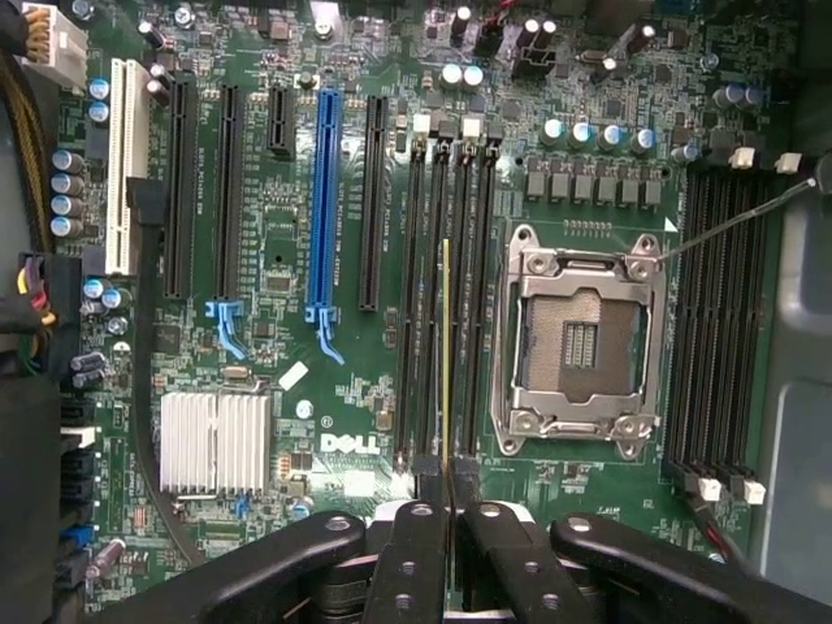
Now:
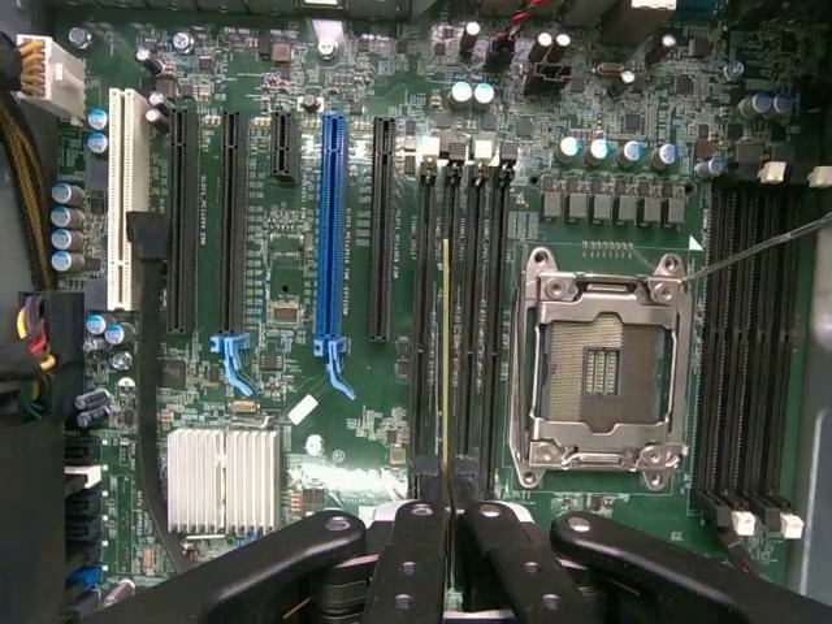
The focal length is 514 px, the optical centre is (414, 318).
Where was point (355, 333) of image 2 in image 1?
[345, 303]
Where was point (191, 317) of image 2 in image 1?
[187, 284]
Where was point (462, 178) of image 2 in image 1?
[450, 156]
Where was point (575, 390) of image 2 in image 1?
[554, 362]
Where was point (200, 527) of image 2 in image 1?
[191, 487]
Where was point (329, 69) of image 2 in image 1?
[325, 48]
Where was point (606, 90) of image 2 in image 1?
[589, 76]
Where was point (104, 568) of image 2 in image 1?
[96, 528]
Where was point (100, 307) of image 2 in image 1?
[98, 272]
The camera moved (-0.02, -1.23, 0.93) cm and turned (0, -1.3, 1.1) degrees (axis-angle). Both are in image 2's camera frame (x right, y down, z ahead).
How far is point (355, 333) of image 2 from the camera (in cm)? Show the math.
In image 1: (345, 303)
Lens distortion: small
Without the rotation = (345, 303) rotated by (0, 1.3, -1.1) degrees = (357, 304)
Parallax in y = 304 - 333 = -29 px
Pixels from centre = 304 - 318 = -14 px
Depth = (focal length · move down - pixels from centre · move ahead) / parallax = (514 · (-1.23) - (-14) · 0.93) / (-29) = (-632.22 - (-13.02)) / (-29) = -619.2 / (-29) = 21.4 cm
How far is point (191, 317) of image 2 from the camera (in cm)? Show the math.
In image 1: (187, 284)
Lens distortion: small
Without the rotation = (187, 284) rotated by (0, 1.3, -1.1) degrees = (200, 289)
Parallax in y = 289 - 317 = -28 px
Pixels from centre = 289 - 318 = -29 px
Depth = (focal length · move down - pixels from centre · move ahead) / parallax = (514 · (-1.23) - (-29) · 0.93) / (-28) = (-632.22 - (-26.97)) / (-28) = -605.25 / (-28) = 21.6 cm
